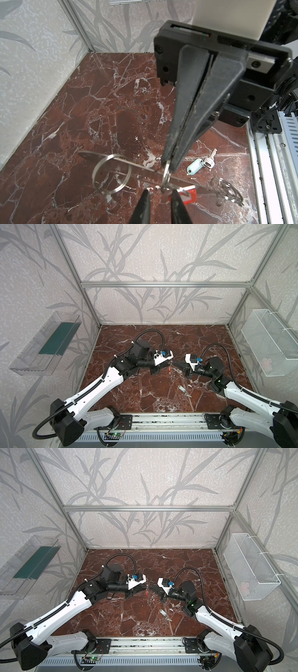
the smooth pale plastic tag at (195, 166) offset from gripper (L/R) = right by 9.2 cm
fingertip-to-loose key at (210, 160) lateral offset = right by 13.3 cm
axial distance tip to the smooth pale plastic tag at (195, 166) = 19.6 cm
